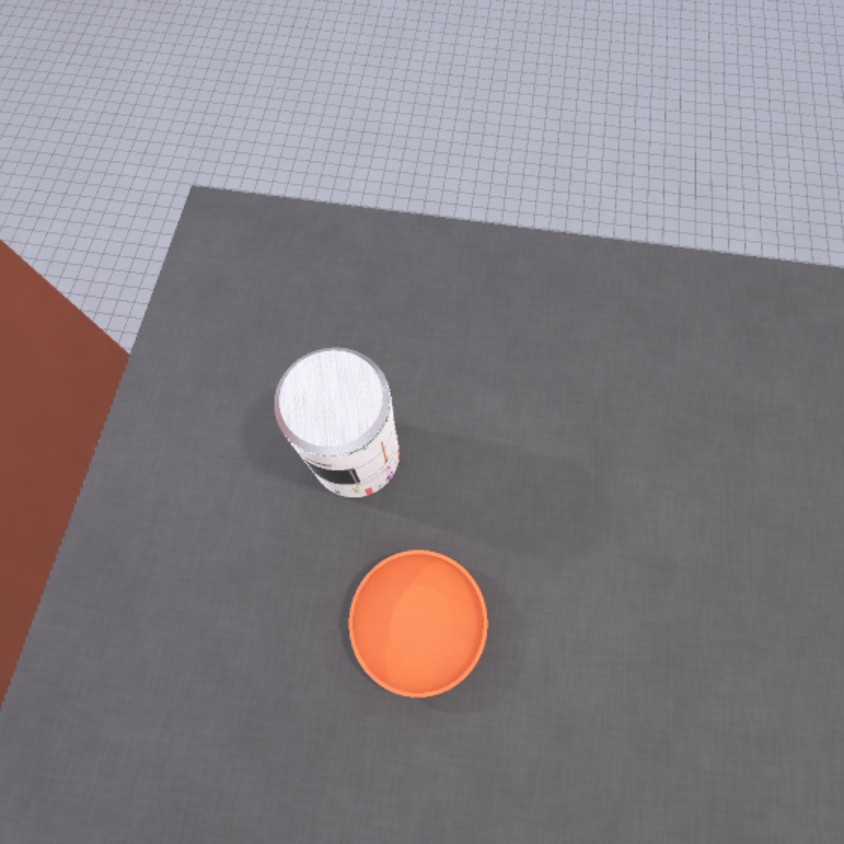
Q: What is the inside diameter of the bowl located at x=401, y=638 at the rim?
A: 0.09 m
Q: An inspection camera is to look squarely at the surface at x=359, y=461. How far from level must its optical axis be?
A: 0°
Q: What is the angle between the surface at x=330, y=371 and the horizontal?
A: 0°
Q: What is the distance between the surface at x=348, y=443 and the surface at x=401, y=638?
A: 0.16 m
